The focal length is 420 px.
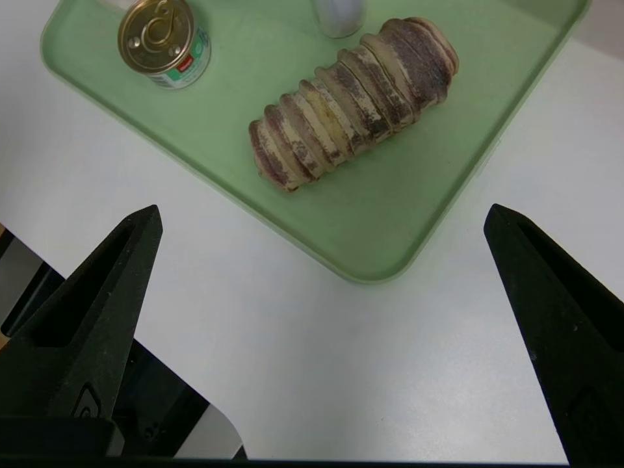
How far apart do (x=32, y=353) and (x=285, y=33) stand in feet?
1.062

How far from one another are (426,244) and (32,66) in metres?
0.390

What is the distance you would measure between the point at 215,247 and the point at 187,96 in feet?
0.425

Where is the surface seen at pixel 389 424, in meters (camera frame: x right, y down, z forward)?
(0.054, 0.135, 0.301)

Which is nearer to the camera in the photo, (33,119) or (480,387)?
(480,387)

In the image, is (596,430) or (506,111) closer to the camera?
(596,430)

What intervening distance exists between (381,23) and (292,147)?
4.99 inches

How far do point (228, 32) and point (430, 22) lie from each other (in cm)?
16.1

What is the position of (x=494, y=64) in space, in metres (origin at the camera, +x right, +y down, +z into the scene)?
(0.129, -0.120, 0.307)

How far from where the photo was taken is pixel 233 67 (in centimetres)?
34.1

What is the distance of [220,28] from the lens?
34.6 cm

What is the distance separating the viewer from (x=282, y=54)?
33.5 cm

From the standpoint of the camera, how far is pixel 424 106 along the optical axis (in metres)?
0.294

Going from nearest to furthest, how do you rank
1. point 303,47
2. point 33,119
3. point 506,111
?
point 506,111
point 303,47
point 33,119

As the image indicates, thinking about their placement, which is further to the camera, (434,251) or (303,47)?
(303,47)

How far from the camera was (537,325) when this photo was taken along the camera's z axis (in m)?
0.096

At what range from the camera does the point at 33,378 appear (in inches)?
2.51

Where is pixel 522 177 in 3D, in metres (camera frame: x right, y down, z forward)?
(0.145, -0.039, 0.300)

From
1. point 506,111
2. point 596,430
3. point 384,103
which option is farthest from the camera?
point 506,111

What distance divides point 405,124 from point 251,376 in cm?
21.6

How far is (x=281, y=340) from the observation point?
0.319 metres

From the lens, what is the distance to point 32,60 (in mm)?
380

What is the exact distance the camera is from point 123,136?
14.03 inches
